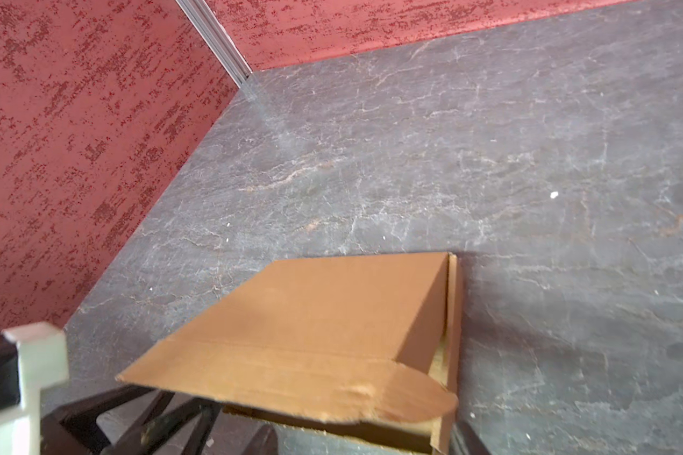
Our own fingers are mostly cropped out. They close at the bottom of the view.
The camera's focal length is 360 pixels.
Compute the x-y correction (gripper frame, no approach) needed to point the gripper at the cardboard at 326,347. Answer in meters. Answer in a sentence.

To line the gripper up with the cardboard at 326,347 in its own frame, it should move 0.018 m left and 0.074 m down.

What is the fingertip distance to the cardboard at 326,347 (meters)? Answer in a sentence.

The distance separating the cardboard at 326,347 from the fingertips is 0.137 m.

